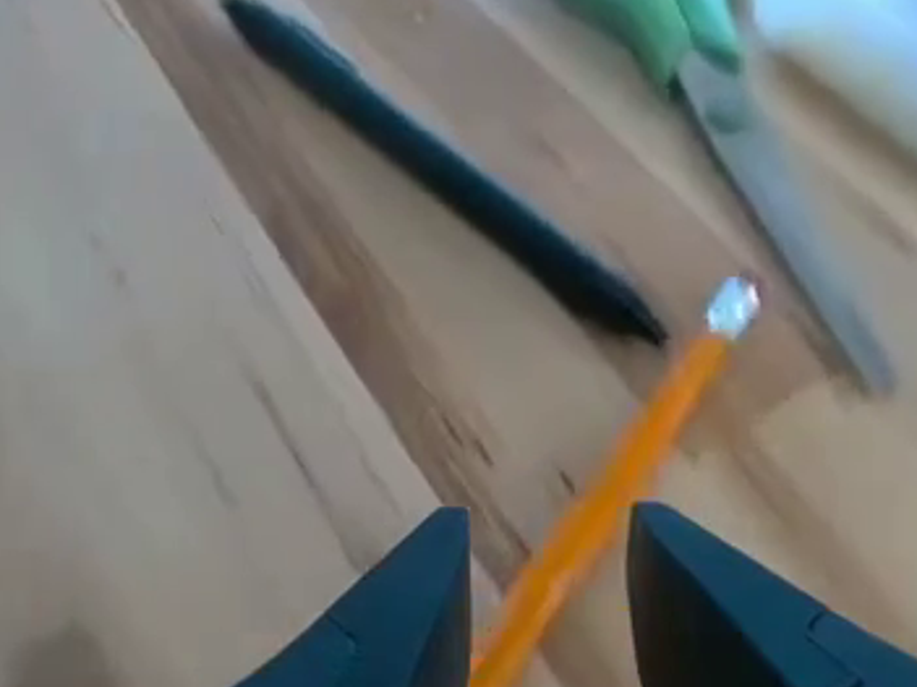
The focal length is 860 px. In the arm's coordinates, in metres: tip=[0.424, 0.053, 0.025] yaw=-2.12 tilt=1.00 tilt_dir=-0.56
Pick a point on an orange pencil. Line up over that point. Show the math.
Orange pencil: at (557, 570)
Where the gripper would land: (529, 621)
Offset right in the picture ≈ 0.005 m
Offset up in the picture ≈ 0.009 m
Picture right, in the arm's axes = (cos(yaw), sin(yaw)) = (cos(-2.12), sin(-2.12)) = (-0.522, -0.853)
Picture up, in the arm's axes = (-sin(yaw), cos(yaw)) = (0.853, -0.522)
Move = offset right × picture right + offset up × picture up = 0.005 × (-0.522, -0.853) + 0.009 × (0.853, -0.522) = (0.005, -0.009) m
Target = tip + move = (0.424, 0.053) + (0.005, -0.009) = (0.429, 0.044) m
Length of the move = √(0.005² + (-0.009)²) = 0.010 m
Lined up before the move (within 0.02 m)? 0.010 < 0.02, so yes
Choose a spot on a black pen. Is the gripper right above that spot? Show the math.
Black pen: at (586, 286)
Where the gripper would land: (529, 621)
Offset right in the picture ≈ 0.014 m
Offset up in the picture ≈ 0.069 m
Picture right, in the arm's axes = (cos(yaw), sin(yaw)) = (cos(-2.12), sin(-2.12)) = (-0.522, -0.853)
Picture up, in the arm's axes = (-sin(yaw), cos(yaw)) = (0.853, -0.522)
Move = offset right × picture right + offset up × picture up = 0.014 × (-0.522, -0.853) + 0.069 × (0.853, -0.522) = (0.052, -0.048) m
Target = tip + move = (0.424, 0.053) + (0.052, -0.048) = (0.476, 0.005) m
Length of the move = √(0.052² + (-0.048)²) = 0.071 m
Lined up (within 0.02 m)? 0.071 ≥ 0.02, so no
